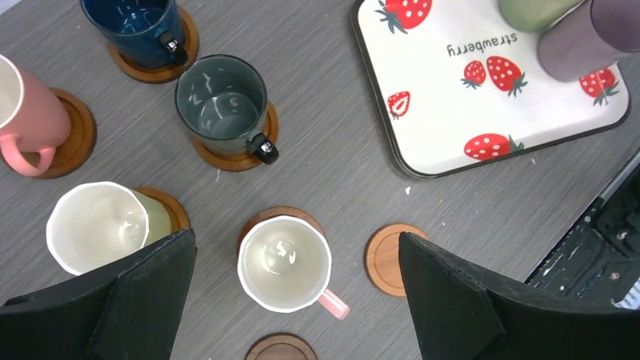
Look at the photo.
* **L/R of the pale yellow cup at (x=94, y=225) w.r.t. gripper:** Left
* **remaining stroke from the jaw tips to the pink cup at (x=2, y=99):** 216 millimeters
* **sideways alignment to the pink cup at (x=2, y=99):** Left by 302 millimeters
